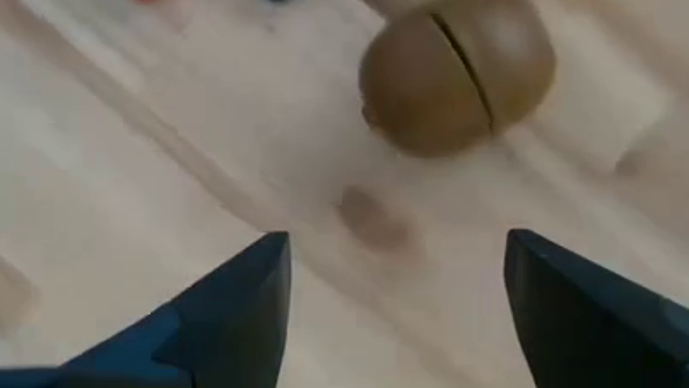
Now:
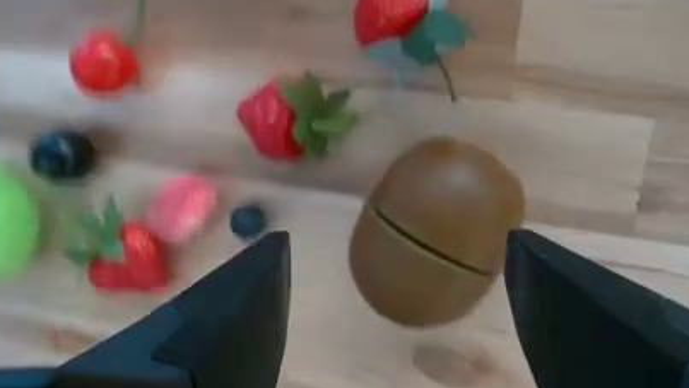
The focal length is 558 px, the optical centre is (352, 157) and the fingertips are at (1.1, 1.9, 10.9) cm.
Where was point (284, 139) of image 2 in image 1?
out of view
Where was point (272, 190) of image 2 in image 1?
out of view
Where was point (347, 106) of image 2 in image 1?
out of view
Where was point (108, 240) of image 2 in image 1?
out of view
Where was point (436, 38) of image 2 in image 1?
out of view
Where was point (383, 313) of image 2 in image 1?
[373, 114]
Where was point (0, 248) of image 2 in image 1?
out of view
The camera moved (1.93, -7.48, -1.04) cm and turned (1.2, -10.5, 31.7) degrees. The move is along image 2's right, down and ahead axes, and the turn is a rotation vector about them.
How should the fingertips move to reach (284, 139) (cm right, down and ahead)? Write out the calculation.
In image 1: out of view, so can't triangulate
Depth by eye ≈ 19.5 cm
Right of the camera = (x − centre x) × depth / focal length = (284 − 352) × 19.5 / 558 = -2.4 cm
Down from the camera = (y − centre y) × depth / focal length = (139 − 157) × 19.5 / 558 = -0.6 cm
Offset = (right, down, depth) − fingertips = (-2.4, -0.6, 19.5) − (1.1, 1.9, 10.9) = (-3.5, -2.5, 8.6) cm
Is that point where the fingertips would close? no
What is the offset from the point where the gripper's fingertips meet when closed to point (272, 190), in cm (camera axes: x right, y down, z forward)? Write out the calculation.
In image 1: out of view, so can't triangulate
Depth by eye ≈ 23.0 cm
Right of the camera = (x − centre x) × depth / focal length = (272 − 352) × 23.0 / 558 = -3.3 cm
Down from the camera = (y − centre y) × depth / focal length = (190 − 157) × 23.0 / 558 = 1.4 cm
Offset = (right, down, depth) − fingertips = (-3.3, 1.4, 23.0) − (1.1, 1.9, 10.9) = (-4.4, -0.5, 12.1) cm
Is that point where the fingertips would close? no
